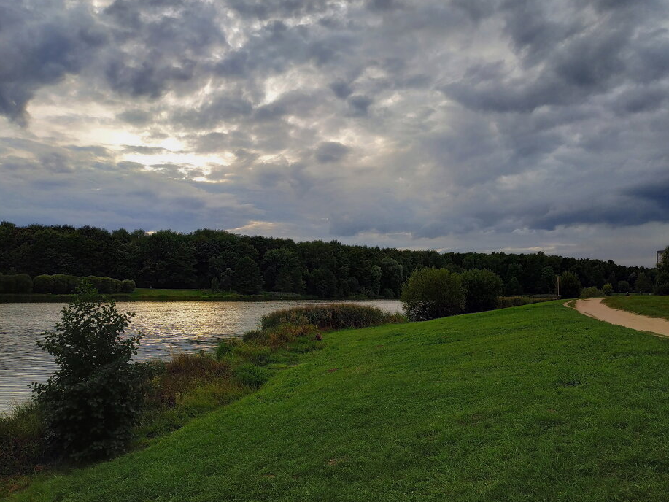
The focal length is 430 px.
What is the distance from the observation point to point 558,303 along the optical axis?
1052 inches

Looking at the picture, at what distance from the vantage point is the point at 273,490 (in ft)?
20.2

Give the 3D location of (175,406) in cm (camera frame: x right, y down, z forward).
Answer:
(-518, 510, 1404)

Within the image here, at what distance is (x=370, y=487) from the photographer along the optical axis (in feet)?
18.6

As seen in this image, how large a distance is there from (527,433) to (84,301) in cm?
1024

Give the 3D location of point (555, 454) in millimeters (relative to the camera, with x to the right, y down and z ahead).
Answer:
(2924, 2703, 5440)

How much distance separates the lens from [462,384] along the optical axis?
31.2 ft

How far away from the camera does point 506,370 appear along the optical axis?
10.2 metres

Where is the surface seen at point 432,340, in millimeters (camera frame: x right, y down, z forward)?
(4035, 3679, 17176)

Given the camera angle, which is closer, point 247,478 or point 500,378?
point 247,478

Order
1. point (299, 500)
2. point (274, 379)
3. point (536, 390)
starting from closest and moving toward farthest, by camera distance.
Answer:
point (299, 500)
point (536, 390)
point (274, 379)

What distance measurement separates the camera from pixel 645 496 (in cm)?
433

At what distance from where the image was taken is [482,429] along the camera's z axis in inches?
265

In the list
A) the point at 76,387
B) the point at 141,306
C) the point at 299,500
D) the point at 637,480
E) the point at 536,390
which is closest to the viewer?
the point at 637,480

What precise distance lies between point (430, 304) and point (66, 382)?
32.7 metres

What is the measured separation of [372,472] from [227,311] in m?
55.8

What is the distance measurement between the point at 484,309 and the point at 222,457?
3779 cm

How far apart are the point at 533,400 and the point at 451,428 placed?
182 cm

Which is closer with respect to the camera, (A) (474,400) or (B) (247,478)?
(B) (247,478)

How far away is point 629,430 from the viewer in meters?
5.70

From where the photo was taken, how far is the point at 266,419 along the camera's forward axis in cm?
997

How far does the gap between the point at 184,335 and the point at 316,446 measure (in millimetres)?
29013

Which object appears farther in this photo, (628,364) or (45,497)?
(628,364)
